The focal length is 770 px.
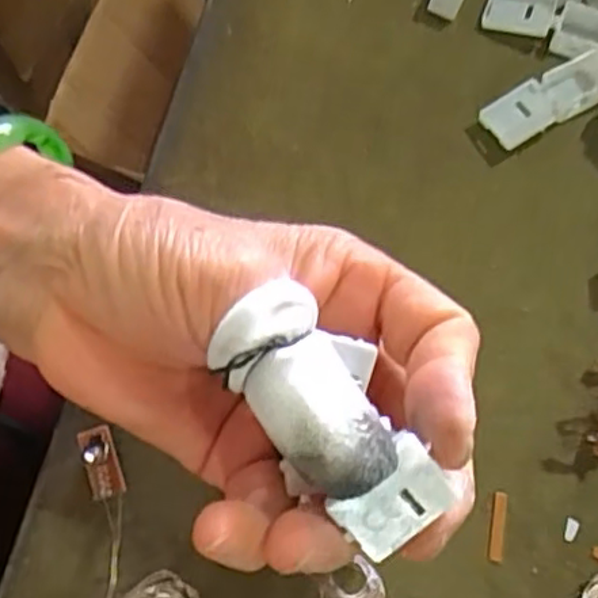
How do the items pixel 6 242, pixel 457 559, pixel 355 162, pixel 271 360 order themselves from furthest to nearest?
pixel 355 162 → pixel 457 559 → pixel 6 242 → pixel 271 360

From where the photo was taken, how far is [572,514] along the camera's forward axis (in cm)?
26.0

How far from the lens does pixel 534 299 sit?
0.283 meters

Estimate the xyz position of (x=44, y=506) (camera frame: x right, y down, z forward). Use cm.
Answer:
(-8.3, 6.8, 25.0)

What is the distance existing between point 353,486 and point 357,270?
62 millimetres

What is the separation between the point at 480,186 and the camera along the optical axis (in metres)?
0.302

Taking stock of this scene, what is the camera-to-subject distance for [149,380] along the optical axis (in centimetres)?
20.4

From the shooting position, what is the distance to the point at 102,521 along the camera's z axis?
9.73 inches

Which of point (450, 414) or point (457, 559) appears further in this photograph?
point (457, 559)

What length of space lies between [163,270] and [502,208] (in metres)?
0.162

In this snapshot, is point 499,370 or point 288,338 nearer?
point 288,338

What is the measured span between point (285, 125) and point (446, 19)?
85mm

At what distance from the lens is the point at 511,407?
269mm

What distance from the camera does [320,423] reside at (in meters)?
0.169

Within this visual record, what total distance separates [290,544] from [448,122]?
0.647 feet

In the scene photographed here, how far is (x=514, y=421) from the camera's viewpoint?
0.267m

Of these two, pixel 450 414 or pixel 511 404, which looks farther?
pixel 511 404

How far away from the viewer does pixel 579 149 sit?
0.311 meters

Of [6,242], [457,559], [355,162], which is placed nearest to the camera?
[6,242]

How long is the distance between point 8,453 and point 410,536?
0.186 m

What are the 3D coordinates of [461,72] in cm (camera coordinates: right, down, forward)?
(6.6, -9.2, 31.7)

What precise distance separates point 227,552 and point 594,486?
5.80 inches

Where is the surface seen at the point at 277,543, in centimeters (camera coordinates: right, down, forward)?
(-0.5, 5.4, 17.1)
